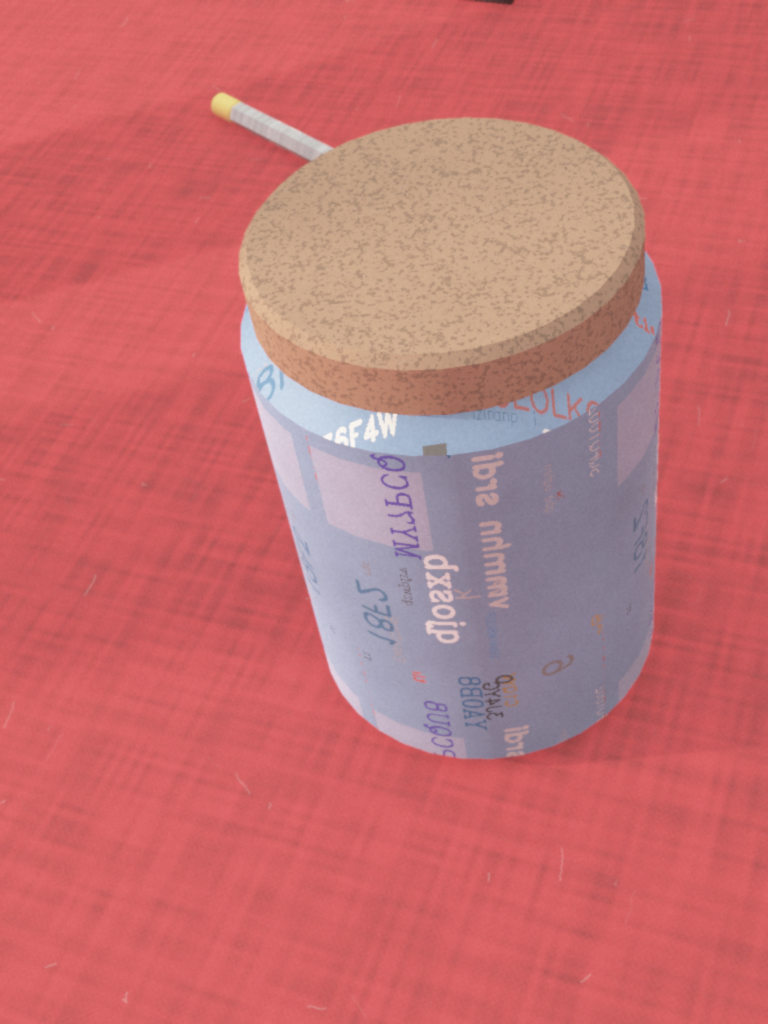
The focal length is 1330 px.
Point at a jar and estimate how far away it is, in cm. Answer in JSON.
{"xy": [464, 424], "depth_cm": 24.4}
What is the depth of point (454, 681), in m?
0.30
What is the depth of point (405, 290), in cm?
24.7
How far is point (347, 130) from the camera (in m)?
0.53
